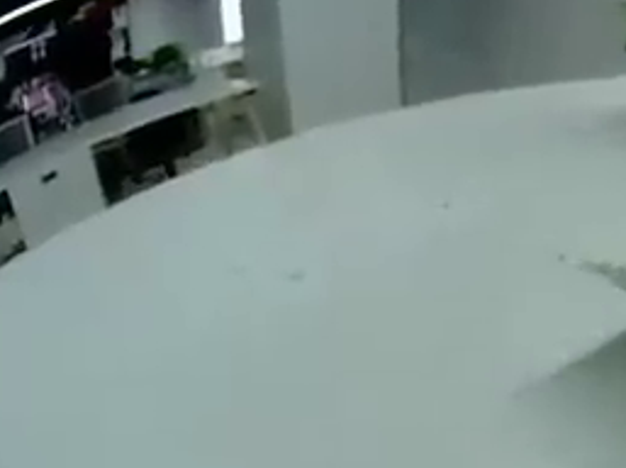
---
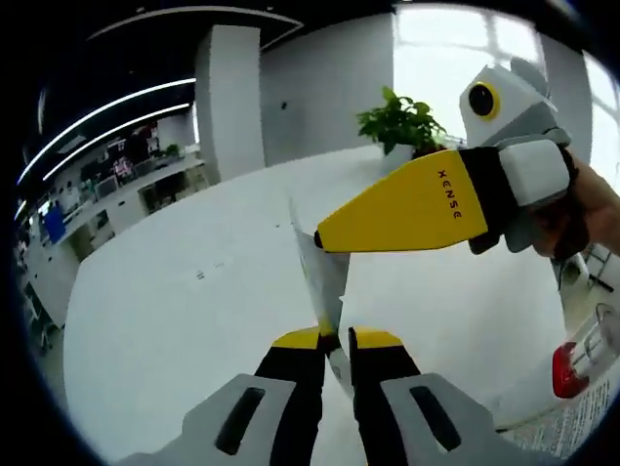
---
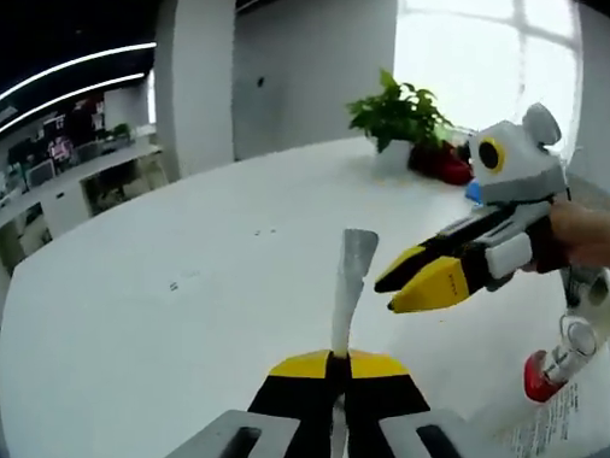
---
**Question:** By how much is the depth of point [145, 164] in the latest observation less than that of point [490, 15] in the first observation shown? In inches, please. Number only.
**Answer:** 18.6

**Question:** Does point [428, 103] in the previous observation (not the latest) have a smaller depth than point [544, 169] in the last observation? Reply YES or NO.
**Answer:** NO

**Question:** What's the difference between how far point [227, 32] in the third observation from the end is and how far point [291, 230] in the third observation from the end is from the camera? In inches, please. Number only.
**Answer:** 170.8

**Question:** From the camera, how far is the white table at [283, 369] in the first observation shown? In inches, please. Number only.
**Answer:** 14.8

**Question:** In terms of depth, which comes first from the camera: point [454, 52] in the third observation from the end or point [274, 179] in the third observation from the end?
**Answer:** point [274, 179] in the third observation from the end

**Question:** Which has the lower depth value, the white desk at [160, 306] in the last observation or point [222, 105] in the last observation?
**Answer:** white desk at [160, 306] in the last observation

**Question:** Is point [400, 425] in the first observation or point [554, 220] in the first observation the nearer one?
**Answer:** point [400, 425] in the first observation

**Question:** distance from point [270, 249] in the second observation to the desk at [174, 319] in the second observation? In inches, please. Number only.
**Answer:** 8.5

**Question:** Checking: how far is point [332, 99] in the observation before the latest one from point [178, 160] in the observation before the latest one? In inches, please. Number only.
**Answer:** 92.4

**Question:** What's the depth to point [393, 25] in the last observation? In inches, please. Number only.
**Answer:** 66.1

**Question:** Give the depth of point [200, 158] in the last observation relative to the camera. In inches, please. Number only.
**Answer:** 97.3

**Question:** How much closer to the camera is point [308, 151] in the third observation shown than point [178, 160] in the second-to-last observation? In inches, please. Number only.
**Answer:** 51.2

